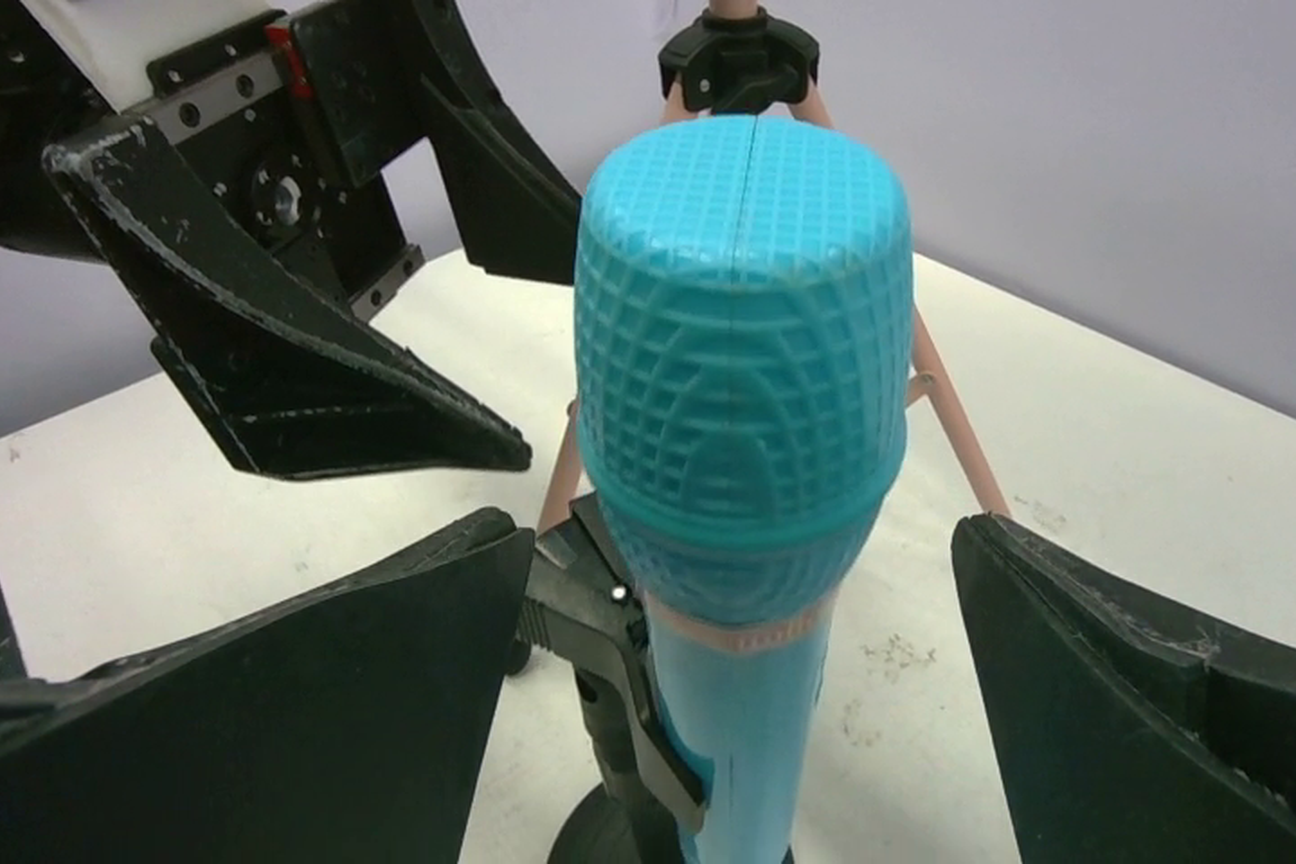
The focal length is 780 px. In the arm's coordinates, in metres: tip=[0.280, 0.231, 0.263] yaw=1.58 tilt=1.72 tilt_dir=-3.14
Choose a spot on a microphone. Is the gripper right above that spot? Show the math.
Microphone: at (746, 238)
Going straight down, the gripper lands: below the image
Offset right in the image ≈ 0.005 m
Offset up in the image ≈ -0.032 m (as if seen from straight overhead; perspective puts the point's pixel above the landing spot)
Image right, in the arm's axes = (cos(yaw), sin(yaw)) = (cos(1.58), sin(1.58)) = (-0.009, 1.000)
Image up, in the arm's axes = (-sin(yaw), cos(yaw)) = (-1.000, -0.009)
Move = offset right × image right + offset up × image up = 0.005 × (-0.009, 1.000) + (-0.032) × (-1.000, -0.009) = (0.032, 0.005) m
New position = tip + move = (0.280, 0.231) + (0.032, 0.005) = (0.312, 0.236) m
Length of the move = √(0.032² + 0.005²) = 0.032 m
Lined up (within 0.02 m)? 0.032 ≥ 0.02, so no
